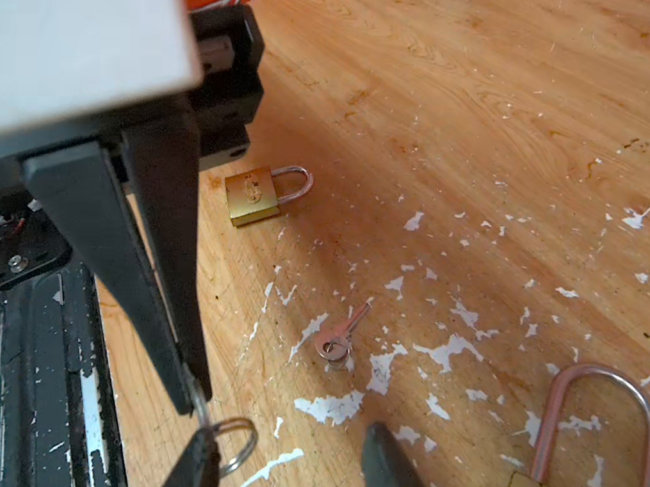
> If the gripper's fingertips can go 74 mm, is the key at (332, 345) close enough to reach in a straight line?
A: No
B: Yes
A
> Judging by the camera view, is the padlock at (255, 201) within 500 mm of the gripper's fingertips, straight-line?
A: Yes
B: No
A
